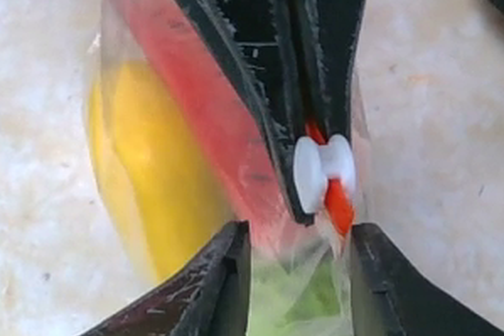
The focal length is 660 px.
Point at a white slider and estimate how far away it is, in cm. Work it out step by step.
Pixel: (321, 164)
Endpoints: (293, 176), (354, 173)
Size in pixels = √((354 − 293)² + (176 − 173)²) = 61 px
Physical size ≈ 1.4 cm
Distance = focal length × physical size ÷ size in pixels = 660 × 1.4 ÷ 61 = 15.1 cm
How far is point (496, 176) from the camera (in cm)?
44.2
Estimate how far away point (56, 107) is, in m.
0.428
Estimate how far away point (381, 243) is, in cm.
12.6
